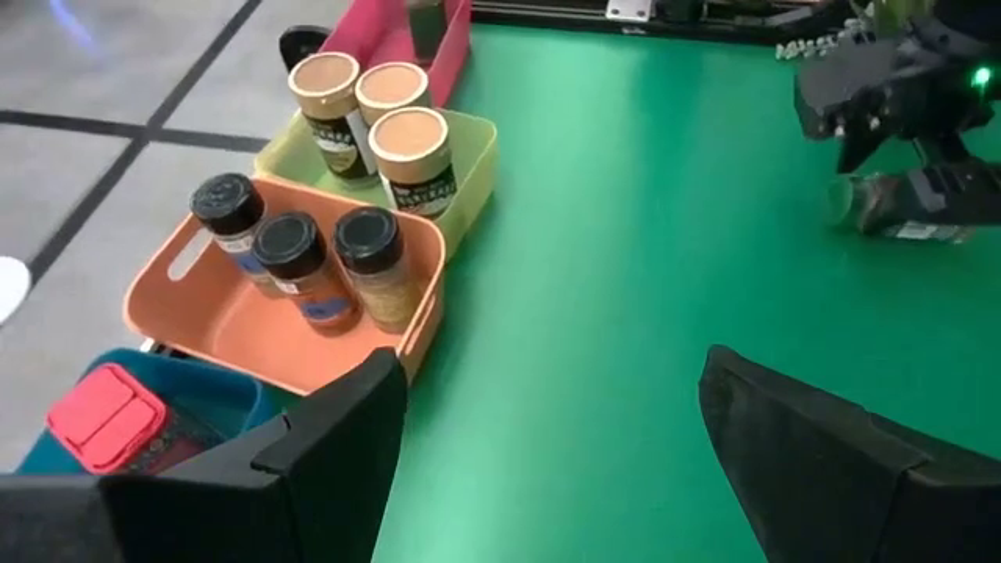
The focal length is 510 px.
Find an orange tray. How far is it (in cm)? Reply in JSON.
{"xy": [199, 310], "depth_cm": 40.2}
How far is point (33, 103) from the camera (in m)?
2.026
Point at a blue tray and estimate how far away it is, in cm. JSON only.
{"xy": [196, 385], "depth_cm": 36.6}
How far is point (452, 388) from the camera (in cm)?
38.7
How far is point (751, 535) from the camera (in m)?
0.320
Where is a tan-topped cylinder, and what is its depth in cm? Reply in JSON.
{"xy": [409, 138], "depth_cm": 37.4}
